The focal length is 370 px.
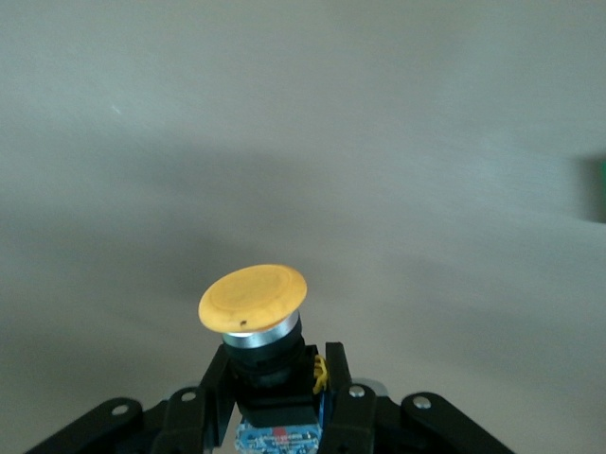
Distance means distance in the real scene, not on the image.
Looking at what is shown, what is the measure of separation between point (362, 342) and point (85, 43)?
331mm

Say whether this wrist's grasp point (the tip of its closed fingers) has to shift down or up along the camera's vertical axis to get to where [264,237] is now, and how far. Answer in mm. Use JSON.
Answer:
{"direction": "up", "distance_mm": 52}

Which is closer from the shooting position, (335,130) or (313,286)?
(335,130)

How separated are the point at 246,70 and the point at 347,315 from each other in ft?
0.696

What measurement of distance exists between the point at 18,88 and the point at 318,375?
33.7cm

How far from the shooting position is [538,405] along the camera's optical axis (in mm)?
303

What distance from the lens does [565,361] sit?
294 mm

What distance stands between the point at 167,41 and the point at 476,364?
0.360 m

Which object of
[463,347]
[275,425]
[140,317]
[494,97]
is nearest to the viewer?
[275,425]

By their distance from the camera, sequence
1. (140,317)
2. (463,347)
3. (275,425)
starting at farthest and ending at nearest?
(140,317) > (463,347) > (275,425)

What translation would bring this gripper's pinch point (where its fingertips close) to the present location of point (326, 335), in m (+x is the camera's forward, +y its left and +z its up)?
(0.148, -0.029, -0.031)

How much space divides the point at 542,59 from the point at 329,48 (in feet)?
0.501

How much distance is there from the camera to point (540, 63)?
0.260 meters

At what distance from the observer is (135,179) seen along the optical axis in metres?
0.303

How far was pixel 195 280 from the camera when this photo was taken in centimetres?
31.4

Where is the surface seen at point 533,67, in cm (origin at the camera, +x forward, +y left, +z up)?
(26.1, -16.4, 11.6)

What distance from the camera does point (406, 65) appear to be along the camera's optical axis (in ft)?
0.883

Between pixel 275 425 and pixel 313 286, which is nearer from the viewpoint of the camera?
pixel 275 425

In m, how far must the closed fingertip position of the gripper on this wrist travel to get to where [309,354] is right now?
0.025

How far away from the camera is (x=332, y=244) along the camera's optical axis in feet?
0.977

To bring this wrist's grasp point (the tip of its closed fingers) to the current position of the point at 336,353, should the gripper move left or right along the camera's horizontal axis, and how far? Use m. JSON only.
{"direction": "right", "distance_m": 0.023}

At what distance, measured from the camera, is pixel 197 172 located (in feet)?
0.980

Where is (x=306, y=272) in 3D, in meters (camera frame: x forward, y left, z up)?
(0.304, -0.001, -0.037)

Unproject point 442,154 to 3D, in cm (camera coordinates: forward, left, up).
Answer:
(27.7, -10.4, 5.6)

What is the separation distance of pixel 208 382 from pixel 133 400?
0.024m

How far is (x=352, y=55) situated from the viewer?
0.272 metres
